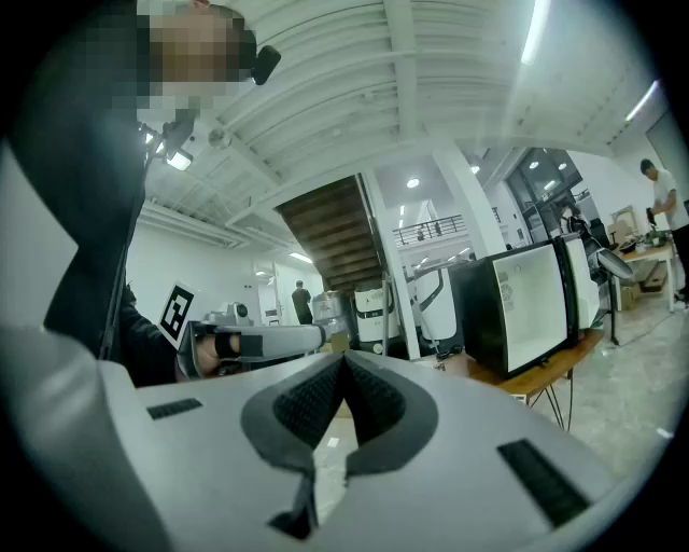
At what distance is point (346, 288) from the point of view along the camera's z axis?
11.892ft

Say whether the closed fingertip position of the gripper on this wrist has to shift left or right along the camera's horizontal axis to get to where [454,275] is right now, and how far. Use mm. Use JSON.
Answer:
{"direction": "right", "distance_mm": 594}

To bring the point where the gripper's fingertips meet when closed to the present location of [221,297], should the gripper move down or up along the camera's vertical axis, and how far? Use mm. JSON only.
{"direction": "down", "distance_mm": 327}

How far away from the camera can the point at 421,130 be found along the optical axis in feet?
4.844

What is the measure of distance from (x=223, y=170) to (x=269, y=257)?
8.165ft

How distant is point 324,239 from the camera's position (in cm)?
290.1

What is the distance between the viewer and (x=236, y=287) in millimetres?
2789

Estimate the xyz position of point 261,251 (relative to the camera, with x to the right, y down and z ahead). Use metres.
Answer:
(-1.969, -0.553, 3.597)

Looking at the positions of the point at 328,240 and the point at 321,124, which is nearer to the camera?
the point at 321,124

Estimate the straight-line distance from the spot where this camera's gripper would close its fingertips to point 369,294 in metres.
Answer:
2.184

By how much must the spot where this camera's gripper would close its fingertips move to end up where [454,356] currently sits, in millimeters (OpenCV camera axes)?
(657, 425, 690)

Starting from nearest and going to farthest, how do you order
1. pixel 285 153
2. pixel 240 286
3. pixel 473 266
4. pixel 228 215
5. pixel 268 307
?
pixel 473 266, pixel 285 153, pixel 228 215, pixel 240 286, pixel 268 307

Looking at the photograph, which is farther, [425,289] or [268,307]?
[268,307]

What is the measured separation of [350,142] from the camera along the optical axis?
166.2 cm

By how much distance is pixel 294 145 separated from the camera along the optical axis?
60.29 inches

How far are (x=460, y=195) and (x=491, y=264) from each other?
52.73 inches

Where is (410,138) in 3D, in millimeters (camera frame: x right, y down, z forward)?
(761, -1568, 1476)

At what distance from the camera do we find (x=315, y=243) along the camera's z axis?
2.939m

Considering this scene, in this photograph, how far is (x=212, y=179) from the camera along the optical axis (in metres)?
1.559

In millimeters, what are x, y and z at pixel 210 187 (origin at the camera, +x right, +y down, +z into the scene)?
(-1739, -1144, 1615)

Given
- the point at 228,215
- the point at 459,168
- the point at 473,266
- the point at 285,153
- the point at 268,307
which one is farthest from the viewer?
the point at 268,307

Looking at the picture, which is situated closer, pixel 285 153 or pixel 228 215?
pixel 285 153

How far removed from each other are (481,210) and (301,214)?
242.9cm

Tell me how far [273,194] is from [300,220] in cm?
75.6

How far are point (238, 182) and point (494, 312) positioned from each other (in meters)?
2.730

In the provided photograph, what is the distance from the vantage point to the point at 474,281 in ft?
1.954

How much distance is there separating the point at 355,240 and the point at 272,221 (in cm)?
148.4
